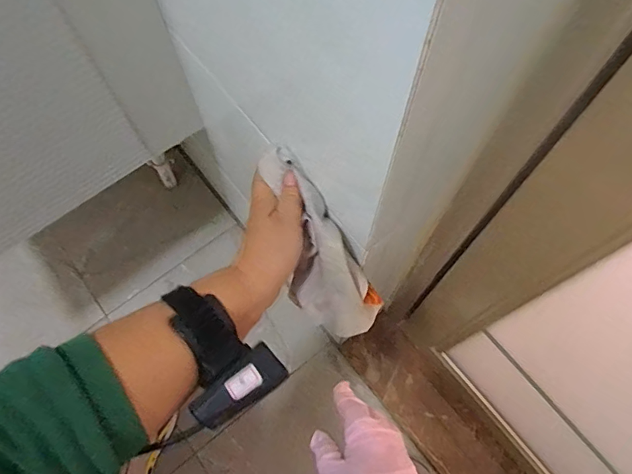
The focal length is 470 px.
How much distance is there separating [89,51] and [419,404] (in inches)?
28.20

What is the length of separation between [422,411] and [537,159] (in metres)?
0.60

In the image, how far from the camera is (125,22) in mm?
488

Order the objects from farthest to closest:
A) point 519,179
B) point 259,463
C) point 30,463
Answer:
point 259,463 → point 519,179 → point 30,463

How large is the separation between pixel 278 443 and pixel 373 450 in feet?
1.56

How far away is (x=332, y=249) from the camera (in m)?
0.41

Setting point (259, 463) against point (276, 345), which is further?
point (276, 345)

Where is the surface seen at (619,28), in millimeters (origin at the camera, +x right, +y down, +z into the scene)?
(145, -100, 226)

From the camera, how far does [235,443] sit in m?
0.80

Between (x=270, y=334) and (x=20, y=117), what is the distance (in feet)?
1.80

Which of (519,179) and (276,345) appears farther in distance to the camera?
(276,345)

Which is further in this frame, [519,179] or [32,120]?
[32,120]

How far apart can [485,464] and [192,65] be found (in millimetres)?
757

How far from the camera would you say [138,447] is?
1.053 feet

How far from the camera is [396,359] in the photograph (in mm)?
837

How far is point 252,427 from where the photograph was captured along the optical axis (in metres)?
0.81

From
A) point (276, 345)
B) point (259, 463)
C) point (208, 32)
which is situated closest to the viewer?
point (208, 32)

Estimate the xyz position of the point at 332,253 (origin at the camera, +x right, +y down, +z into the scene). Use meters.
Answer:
(0.014, 0.014, 0.407)

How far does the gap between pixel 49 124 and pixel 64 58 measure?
80 millimetres

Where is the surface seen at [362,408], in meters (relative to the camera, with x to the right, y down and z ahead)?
(0.041, 0.151, 0.417)

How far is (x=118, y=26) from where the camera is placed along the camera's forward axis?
48.6cm

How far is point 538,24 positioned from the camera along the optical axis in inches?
10.07

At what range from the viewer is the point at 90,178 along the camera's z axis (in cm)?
59.3
